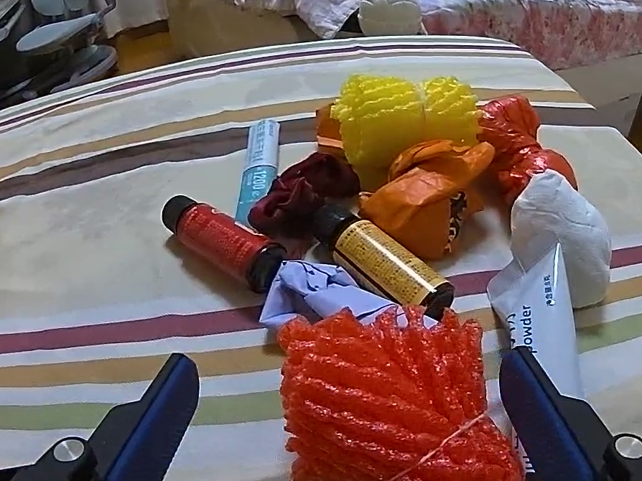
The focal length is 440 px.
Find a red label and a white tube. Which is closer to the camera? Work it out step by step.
Red label: pixel (224, 238), depth ≈ 18.3 cm
White tube: pixel (540, 314), depth ≈ 14.0 cm
Comparison: 14.0 < 18.3
Answer: white tube
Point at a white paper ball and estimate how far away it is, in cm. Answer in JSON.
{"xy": [565, 235], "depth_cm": 16.0}
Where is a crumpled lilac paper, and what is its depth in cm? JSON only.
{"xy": [314, 299], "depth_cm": 16.2}
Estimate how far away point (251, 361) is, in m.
0.164
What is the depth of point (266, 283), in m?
0.176
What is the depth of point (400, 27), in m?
0.565
